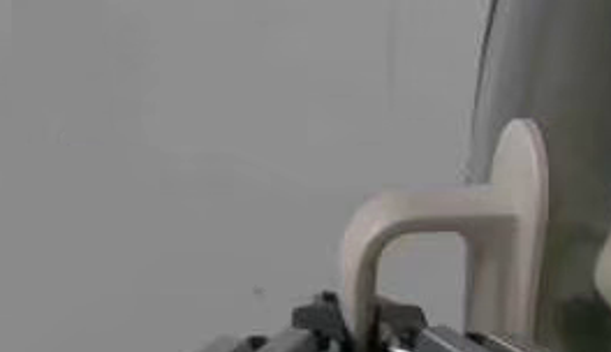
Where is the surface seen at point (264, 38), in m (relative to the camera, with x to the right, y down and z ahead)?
(-0.025, -0.086, 0.471)

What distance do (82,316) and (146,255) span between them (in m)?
0.057

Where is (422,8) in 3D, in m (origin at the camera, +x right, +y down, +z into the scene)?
(0.073, -0.105, 0.471)

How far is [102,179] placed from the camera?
48.2 cm

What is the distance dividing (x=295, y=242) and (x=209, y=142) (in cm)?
8.4

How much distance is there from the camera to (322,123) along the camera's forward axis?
48.0cm

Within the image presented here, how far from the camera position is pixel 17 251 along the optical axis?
19.19 inches

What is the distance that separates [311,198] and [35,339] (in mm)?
199

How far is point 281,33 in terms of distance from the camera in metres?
0.471

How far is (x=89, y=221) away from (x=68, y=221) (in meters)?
0.013

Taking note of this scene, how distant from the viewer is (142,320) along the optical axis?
0.495 metres

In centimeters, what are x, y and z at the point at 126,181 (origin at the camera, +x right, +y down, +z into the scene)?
(-11.3, 0.3, 48.2)

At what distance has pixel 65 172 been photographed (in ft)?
1.578

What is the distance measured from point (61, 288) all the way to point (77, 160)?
3.25 inches

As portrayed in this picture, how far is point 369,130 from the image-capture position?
48.2 centimetres

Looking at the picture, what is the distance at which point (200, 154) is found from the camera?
1.578 feet

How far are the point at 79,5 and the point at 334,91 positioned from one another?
166 millimetres

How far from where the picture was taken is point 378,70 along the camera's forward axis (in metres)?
0.476
